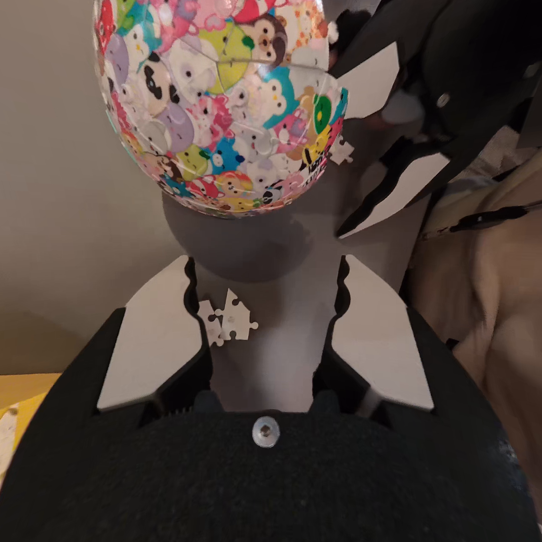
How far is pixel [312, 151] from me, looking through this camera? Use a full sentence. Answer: The range from the camera to pixel [312, 151] is 0.105 m.
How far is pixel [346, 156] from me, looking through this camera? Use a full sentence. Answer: The range from the camera to pixel [346, 156] is 0.228 m.
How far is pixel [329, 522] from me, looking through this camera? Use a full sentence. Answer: The range from the camera to pixel [329, 522] is 0.038 m.
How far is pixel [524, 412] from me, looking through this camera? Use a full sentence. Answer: The range from the camera to pixel [524, 412] is 0.177 m.
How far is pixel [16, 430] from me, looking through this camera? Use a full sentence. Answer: The range from the camera to pixel [16, 430] is 0.110 m.
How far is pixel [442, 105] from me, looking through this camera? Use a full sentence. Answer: The range from the camera to pixel [442, 105] is 0.136 m.
